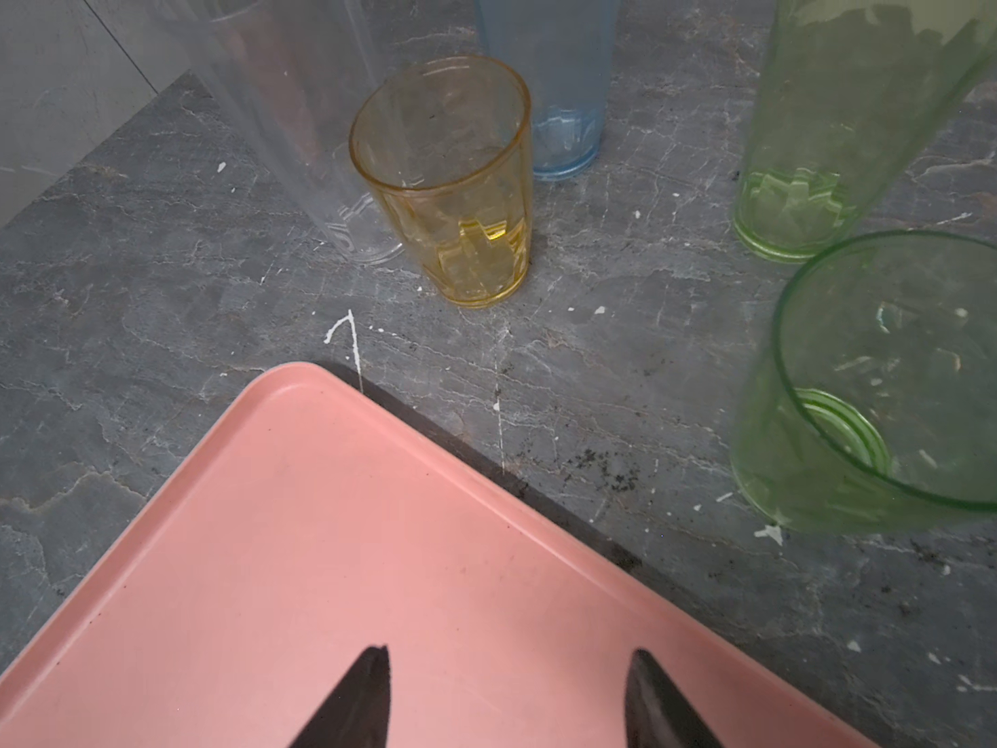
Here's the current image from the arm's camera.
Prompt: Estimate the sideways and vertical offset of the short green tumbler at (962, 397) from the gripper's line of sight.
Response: 161mm to the right, 19mm up

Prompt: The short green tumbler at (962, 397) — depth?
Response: ~158mm

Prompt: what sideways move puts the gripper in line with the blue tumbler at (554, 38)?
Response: 28mm to the right

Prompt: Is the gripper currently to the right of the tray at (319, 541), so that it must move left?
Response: yes

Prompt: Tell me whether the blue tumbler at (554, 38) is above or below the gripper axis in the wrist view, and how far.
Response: 139mm up

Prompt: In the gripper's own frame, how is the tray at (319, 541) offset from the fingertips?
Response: 90mm to the left, 71mm down, 115mm forward

